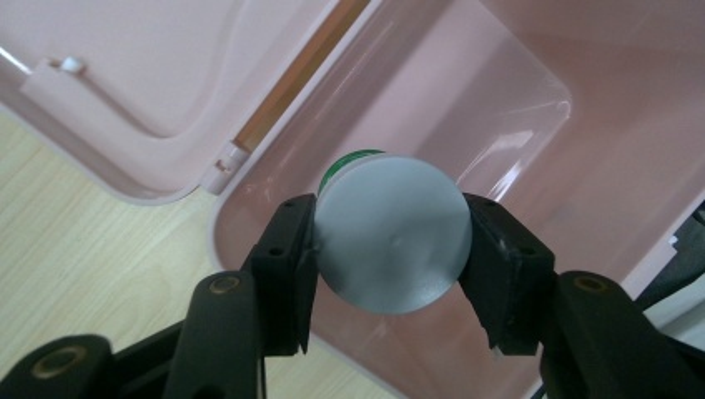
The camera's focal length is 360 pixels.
Figure out whether point column 162, row 283 or point column 549, row 305 is nearer the camera. Reply in plain English. -> The nearer one is point column 549, row 305.
Who is nearer to the camera, point column 158, row 57 or point column 335, row 108? Reply in plain English. -> Should be point column 158, row 57.
Need the farther of point column 652, row 168 and point column 210, row 100 from the camera. Reply in plain English. -> point column 652, row 168
How far back from the lens is point column 296, row 211? I need it in m. A rough figure will do. Reply in plain English. -> Roughly 0.09 m.
distance from point column 162, row 283 to point column 549, row 305? I need it in m. A rough figure will do. Reply in plain English. -> ~0.26 m
Give the 3D distance separating point column 652, row 168 and point column 335, row 108. I need it in m. A rough figure will do. Reply in plain English. -> Best guess: 0.19 m.
